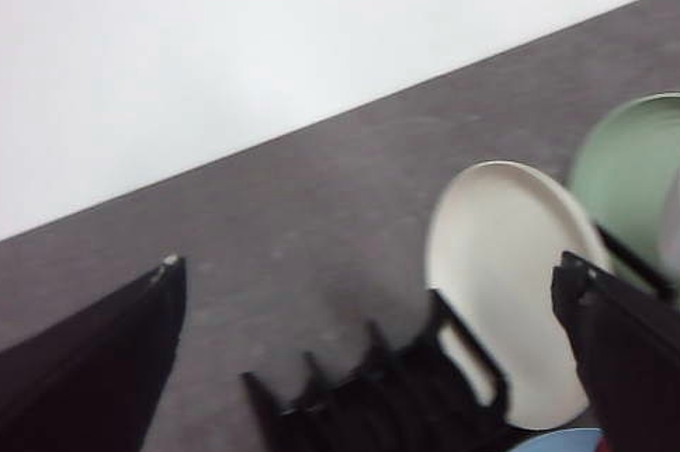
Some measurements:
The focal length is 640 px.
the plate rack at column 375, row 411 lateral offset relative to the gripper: right by 0.3 cm
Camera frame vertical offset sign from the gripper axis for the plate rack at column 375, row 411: down
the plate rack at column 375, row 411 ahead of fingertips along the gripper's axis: 30.9 cm
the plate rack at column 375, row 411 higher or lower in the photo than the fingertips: lower
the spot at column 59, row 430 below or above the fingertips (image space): below
